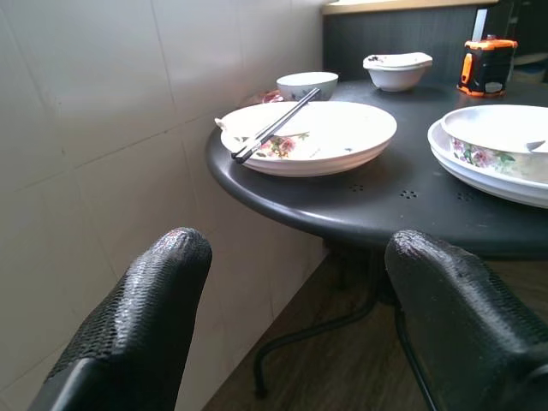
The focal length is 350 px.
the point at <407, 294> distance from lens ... 9 centimeters
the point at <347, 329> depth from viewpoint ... 94 centimeters
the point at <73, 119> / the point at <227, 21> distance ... 32 centimeters
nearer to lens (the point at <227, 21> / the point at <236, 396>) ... the point at <227, 21>
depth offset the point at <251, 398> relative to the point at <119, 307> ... 76 centimeters
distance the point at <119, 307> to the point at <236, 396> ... 89 centimeters
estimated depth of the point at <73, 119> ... 42 centimeters
